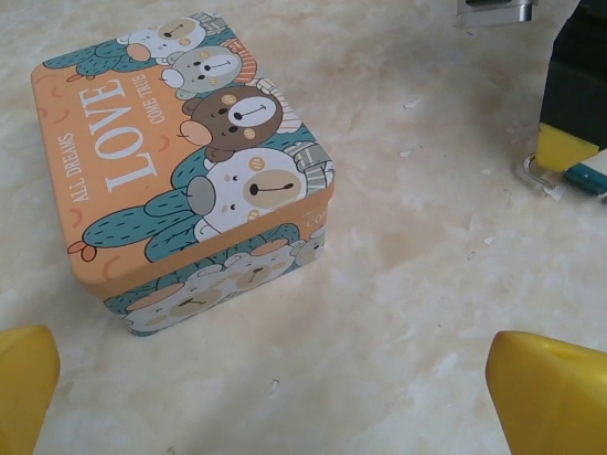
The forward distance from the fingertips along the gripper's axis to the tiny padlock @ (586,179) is 18 cm.
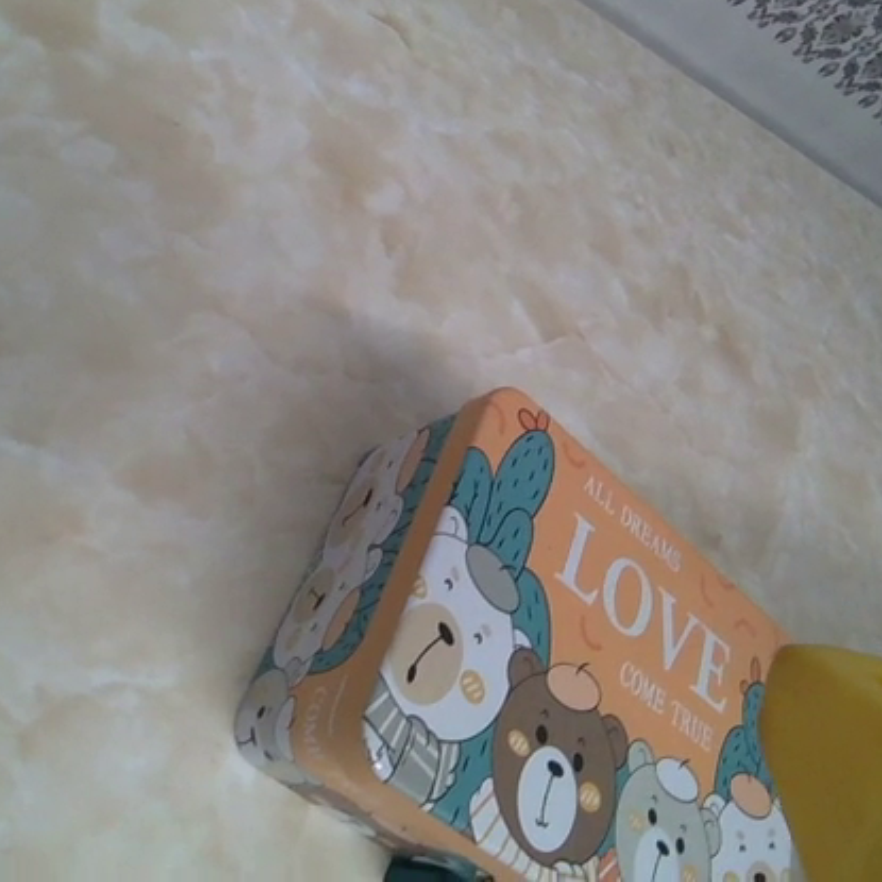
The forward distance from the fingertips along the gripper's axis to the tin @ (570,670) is 12 cm.
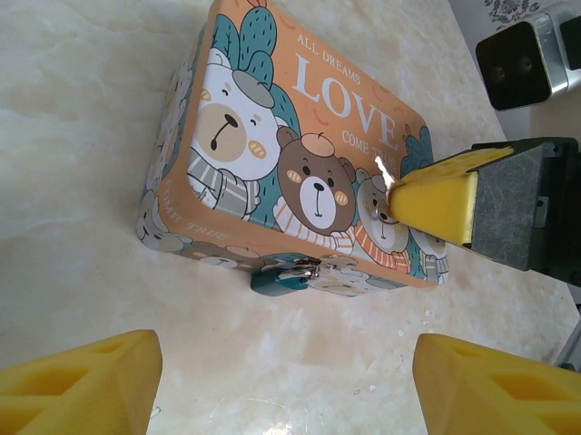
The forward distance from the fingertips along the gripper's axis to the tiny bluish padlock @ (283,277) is 9 cm.
